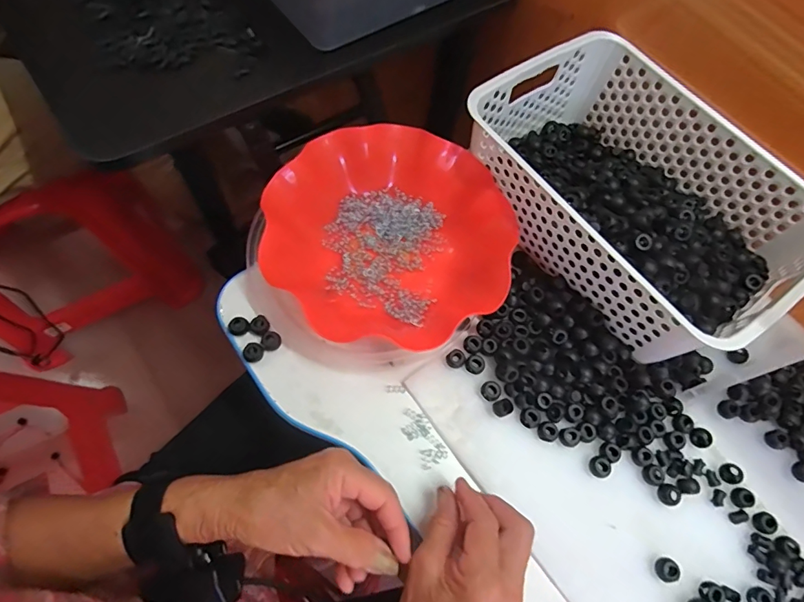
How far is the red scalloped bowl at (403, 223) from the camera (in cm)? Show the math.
Edge pixels: (261, 238), (518, 236)
Actual span ≈ 24.6 cm
Apparent span = √((518 − 261)² + (238 − 236)²) = 257 px
Focal length ≈ 460 px
Distance from the camera = focal length × actual span / apparent span = 460 × 24.6 / 257 = 44.0 cm
